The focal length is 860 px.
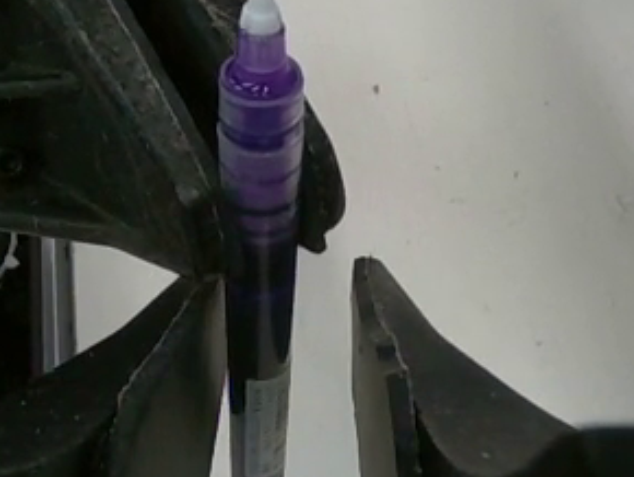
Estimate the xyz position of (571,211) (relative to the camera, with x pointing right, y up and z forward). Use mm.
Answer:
(129, 14, 433)

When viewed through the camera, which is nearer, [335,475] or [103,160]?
[103,160]

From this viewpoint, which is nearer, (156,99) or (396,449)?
(396,449)

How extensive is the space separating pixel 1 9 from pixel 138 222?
0.179ft

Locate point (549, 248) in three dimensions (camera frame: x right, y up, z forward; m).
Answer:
(0.116, -0.005, 0.428)

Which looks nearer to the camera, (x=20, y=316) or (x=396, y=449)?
(x=396, y=449)

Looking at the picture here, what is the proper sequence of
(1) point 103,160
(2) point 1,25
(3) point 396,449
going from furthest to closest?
(2) point 1,25 > (1) point 103,160 > (3) point 396,449

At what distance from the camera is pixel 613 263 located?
413mm

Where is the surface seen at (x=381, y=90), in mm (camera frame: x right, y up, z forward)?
(39, 89, 509)

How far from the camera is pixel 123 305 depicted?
0.499 metres

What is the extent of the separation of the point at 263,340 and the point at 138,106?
3.5cm

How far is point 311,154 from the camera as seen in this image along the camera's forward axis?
4.16 inches

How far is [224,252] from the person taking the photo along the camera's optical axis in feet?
0.340

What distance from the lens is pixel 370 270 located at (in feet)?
0.441

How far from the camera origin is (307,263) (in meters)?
0.471

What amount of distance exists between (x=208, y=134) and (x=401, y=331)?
3.7 centimetres

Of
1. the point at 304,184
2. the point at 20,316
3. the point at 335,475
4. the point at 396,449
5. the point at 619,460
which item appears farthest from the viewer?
the point at 20,316

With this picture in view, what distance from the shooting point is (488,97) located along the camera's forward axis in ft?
1.581

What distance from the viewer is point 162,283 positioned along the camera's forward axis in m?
0.497

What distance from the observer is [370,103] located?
0.507 m

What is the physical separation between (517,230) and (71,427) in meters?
0.382

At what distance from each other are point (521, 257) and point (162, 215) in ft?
1.130
